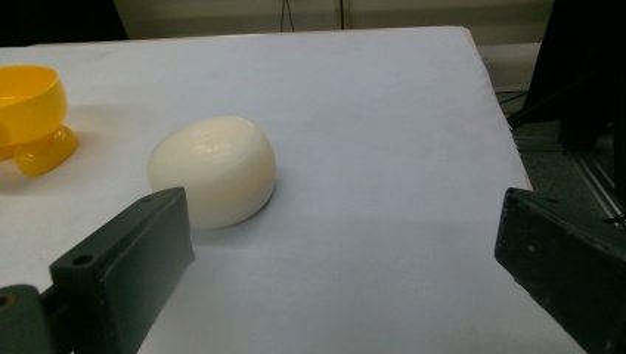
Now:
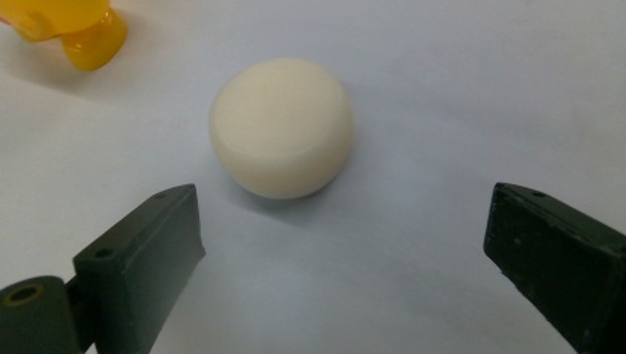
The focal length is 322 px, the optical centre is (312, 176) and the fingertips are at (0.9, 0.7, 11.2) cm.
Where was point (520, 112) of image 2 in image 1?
[412, 138]
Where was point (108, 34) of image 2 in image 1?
[60, 145]
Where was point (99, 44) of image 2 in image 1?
[50, 153]
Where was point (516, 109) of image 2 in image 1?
[408, 136]
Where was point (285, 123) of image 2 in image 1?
[213, 150]
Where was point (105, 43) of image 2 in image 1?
[56, 152]
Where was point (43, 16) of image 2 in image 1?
[2, 126]
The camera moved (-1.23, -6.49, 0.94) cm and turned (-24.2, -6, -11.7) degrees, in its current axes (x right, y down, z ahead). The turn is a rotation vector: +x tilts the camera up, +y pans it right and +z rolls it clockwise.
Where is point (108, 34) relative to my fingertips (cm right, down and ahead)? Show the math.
Same point in image 1: (60, 145)
Lens distortion: small
With the camera's turn undone = (60, 145) rotated by (24.2, 6, 11.7) degrees = (99, -54)
Parallax in y = -54 - 34 = -88 px
Pixels from centre = -54 - 176 = -230 px
Depth = (focal length · move down - pixels from centre · move ahead) / parallax = (322 · (-6.49) - (-230) · 0.94) / (-88) = (-2089.78 - (-216.2)) / (-88) = -1873.58 / (-88) = 21.3 cm
Right of the camera ≈ -13.7 cm
Down from the camera ≈ -9.5 cm
Offset = (right, down, depth) - fingertips = (-13.7, -9.5, 21.3) - (0.9, 0.7, 11.2) = (-14.6, -10.2, 10.1) cm
If I closed now, would that point be between the fingertips? no
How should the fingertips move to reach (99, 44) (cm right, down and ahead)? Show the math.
Same point in image 1: (50, 153)
Lens distortion: small
With the camera's turn undone = (50, 153) rotated by (24.2, 6, 11.7) degrees = (90, -46)
Parallax in y = -46 - 44 = -90 px
Pixels from centre = -46 - 176 = -222 px
Depth = (focal length · move down - pixels from centre · move ahead) / parallax = (322 · (-6.49) - (-222) · 0.94) / (-90) = (-2089.78 - (-208.68)) / (-90) = -1881.1 / (-90) = 20.9 cm
Right of the camera ≈ -14.0 cm
Down from the camera ≈ -8.7 cm
Offset = (right, down, depth) - fingertips = (-14.0, -8.7, 20.9) - (0.9, 0.7, 11.2) = (-14.9, -9.4, 9.7) cm
If I closed now, would that point be between the fingertips? no
